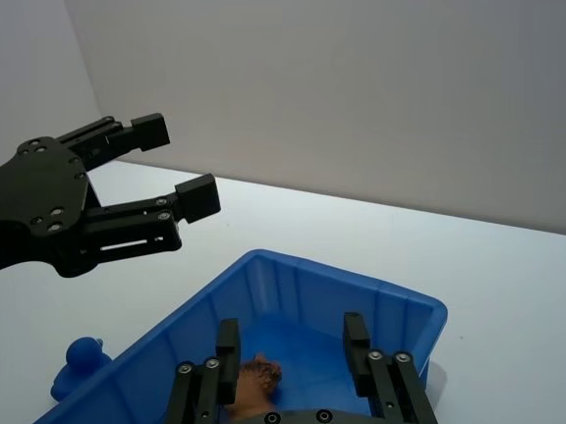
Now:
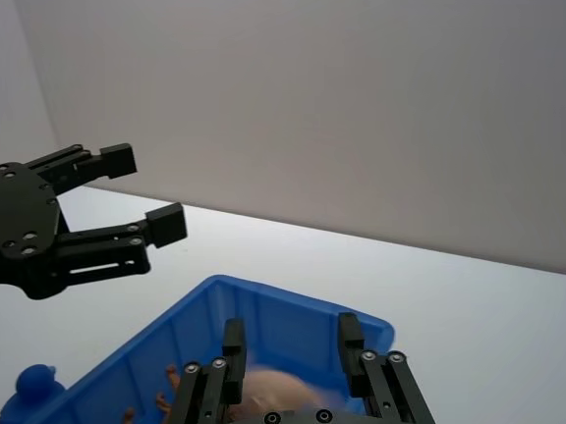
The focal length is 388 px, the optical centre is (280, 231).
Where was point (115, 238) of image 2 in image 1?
[144, 212]
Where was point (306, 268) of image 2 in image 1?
[349, 242]
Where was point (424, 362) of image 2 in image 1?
[478, 343]
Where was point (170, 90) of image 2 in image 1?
[207, 60]
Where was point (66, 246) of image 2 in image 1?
[94, 222]
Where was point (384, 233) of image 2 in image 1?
[435, 203]
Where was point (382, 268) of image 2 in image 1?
[432, 241]
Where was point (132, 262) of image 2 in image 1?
[161, 238]
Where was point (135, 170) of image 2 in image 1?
[168, 141]
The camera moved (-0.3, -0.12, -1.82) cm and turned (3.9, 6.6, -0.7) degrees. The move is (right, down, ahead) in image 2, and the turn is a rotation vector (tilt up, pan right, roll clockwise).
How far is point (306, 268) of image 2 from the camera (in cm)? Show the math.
Same point in image 1: (349, 242)
Lens distortion: small
With the camera's turn undone = (349, 242) rotated by (-3.9, -6.6, 0.7) degrees = (304, 269)
Parallax in x = 304 - 306 = -2 px, too small to triangulate
Depth ≈ 50.4 cm
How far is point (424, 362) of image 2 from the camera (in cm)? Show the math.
Same point in image 1: (478, 343)
Lens distortion: small
With the camera's turn undone = (478, 343) rotated by (-3.9, -6.6, 0.7) degrees = (427, 368)
Parallax in y = 368 - 362 = 6 px, too small to triangulate
Depth ≈ 35.6 cm
